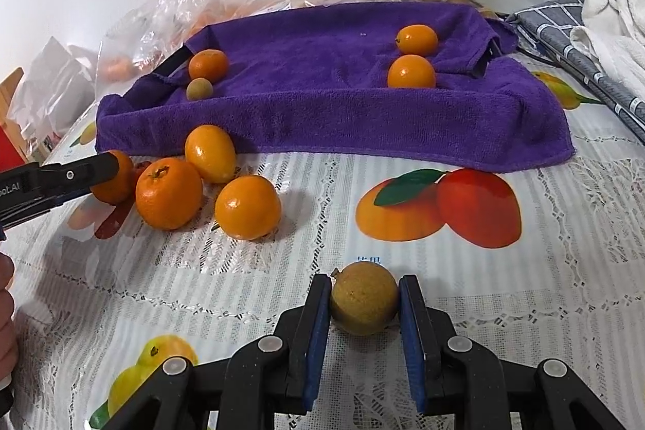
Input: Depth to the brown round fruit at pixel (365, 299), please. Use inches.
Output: approximately 4.0in
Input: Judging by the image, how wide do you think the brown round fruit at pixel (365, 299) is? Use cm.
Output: approximately 2.3cm
